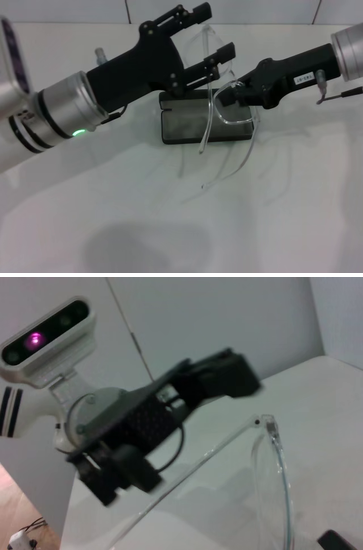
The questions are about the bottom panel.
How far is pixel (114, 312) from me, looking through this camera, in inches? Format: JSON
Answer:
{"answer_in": 25.1}
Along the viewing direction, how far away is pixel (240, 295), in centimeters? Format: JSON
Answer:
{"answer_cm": 67.9}
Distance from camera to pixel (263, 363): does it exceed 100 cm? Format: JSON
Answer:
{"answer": false}
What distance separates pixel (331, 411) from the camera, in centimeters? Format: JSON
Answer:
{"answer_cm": 58.8}
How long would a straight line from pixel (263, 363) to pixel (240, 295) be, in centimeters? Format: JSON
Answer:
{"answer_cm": 15.7}
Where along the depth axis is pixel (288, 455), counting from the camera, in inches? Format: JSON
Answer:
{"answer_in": 20.8}
